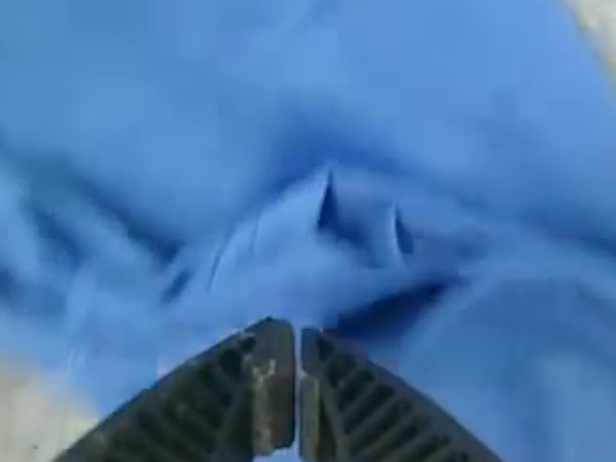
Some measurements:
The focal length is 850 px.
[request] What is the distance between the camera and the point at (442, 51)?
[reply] Around 6.6 inches.
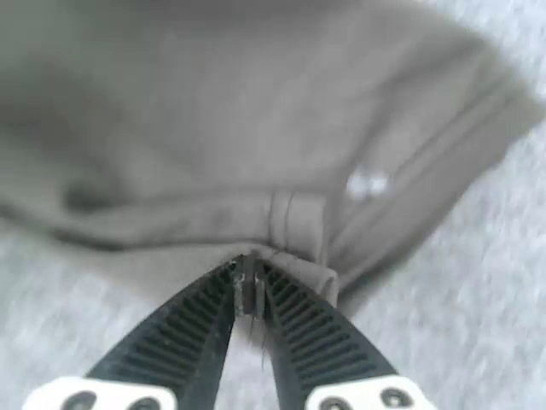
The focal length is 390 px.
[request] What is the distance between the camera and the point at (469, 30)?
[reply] Around 5.8 inches.
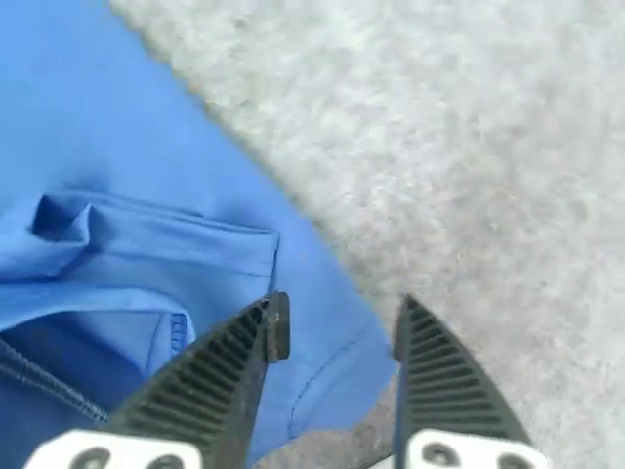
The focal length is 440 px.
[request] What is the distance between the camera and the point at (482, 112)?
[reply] Around 7.8 inches.
